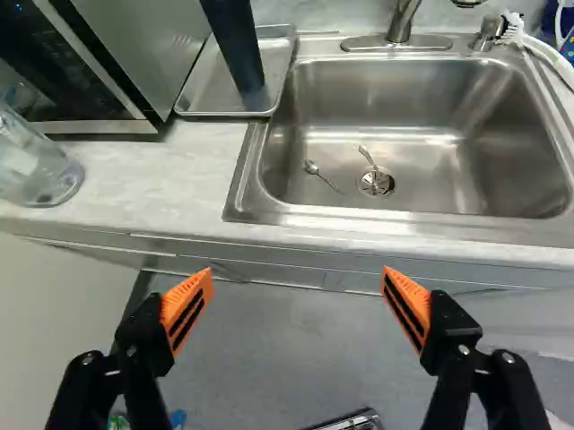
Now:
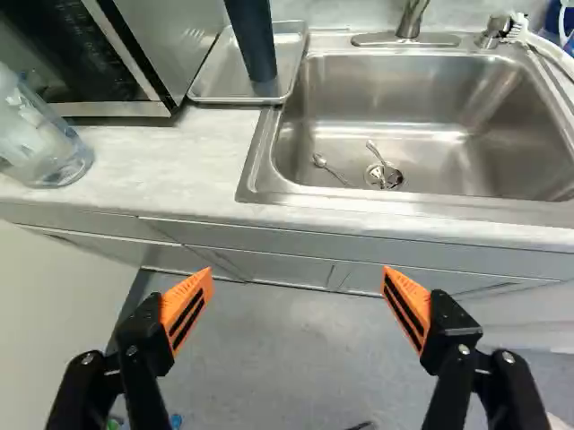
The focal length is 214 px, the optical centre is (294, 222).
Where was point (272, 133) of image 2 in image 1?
[259, 147]
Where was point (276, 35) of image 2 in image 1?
[263, 41]
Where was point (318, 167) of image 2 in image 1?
[310, 173]
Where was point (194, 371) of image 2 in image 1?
[196, 368]
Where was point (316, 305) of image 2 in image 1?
[313, 304]
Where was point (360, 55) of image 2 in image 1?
[350, 60]
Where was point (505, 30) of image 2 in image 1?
[498, 32]
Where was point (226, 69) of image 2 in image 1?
[212, 81]
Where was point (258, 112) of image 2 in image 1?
[245, 125]
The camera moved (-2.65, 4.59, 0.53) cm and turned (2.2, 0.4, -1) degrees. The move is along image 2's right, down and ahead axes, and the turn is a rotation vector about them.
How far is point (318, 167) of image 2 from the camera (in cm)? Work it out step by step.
In image 1: (310, 173)
Lens distortion: small
Without the rotation = (310, 173) rotated by (-2.2, -0.4, 1) degrees = (309, 182)
Shift in y = 182 − 167 = 15 px
Pixels from centre = 182 − 222 = -40 px
Depth = (focal length × move down − pixels from centre × move ahead) ÷ shift = (214 × 4.59 − (-40) × 0.53) ÷ 15 = (982.26 − (-21.2)) ÷ 15 = 1003.46 ÷ 15 = 66.9 cm
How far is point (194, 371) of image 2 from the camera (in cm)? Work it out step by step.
In image 1: (196, 368)
Lens distortion: small
Without the rotation = (196, 368) rotated by (-2.2, -0.4, 1) degrees = (189, 379)
Shift in y = 379 − 371 = 8 px, too small to triangulate
Depth by eye ≈ 104.2 cm
